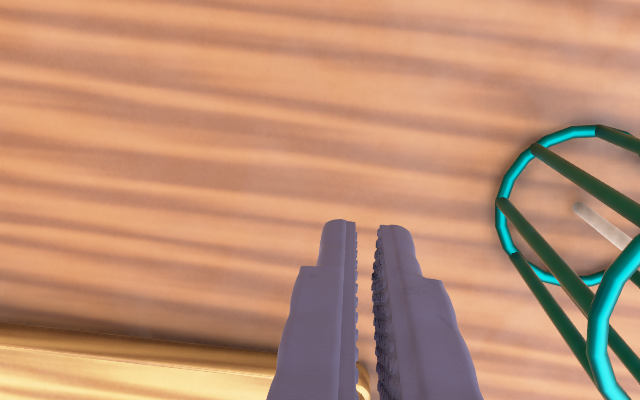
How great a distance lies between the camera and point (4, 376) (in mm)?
323

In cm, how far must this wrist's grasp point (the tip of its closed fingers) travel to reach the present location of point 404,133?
8.8

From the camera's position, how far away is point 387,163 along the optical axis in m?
0.278

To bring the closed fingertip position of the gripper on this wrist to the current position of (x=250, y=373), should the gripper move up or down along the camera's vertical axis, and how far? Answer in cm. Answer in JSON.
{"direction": "down", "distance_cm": 6.7}

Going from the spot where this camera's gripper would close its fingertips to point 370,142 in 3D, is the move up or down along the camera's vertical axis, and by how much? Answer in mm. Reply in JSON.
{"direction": "up", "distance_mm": 47}

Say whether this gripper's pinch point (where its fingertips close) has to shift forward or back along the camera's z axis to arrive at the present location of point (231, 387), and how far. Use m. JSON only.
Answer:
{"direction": "forward", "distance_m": 0.108}

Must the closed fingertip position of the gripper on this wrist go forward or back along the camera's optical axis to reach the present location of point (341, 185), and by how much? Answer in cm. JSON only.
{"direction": "forward", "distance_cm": 7.6}

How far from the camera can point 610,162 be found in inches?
10.68

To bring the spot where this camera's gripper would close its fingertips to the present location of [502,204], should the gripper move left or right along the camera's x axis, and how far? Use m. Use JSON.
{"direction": "right", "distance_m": 0.069}

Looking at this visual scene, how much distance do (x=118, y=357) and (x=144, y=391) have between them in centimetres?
4.0

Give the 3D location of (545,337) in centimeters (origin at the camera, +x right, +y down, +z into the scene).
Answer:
(11.7, 7.1, 29.8)

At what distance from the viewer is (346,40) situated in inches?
10.38

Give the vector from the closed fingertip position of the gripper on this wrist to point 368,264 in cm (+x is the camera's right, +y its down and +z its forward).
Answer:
(0.9, 1.4, 8.7)

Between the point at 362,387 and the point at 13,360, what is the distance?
19.5cm

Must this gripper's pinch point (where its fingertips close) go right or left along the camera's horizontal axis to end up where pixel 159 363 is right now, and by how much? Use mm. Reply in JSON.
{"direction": "left", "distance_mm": 97}

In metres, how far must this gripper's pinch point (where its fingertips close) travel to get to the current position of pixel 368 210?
0.080

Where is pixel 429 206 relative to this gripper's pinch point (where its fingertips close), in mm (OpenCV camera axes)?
(38, -16, 76)

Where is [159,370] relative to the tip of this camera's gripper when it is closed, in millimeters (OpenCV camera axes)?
(-104, 74, 108)

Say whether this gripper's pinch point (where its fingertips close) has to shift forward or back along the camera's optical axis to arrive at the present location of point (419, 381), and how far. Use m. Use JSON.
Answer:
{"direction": "back", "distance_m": 0.096}

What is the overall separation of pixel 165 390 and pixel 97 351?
47 mm
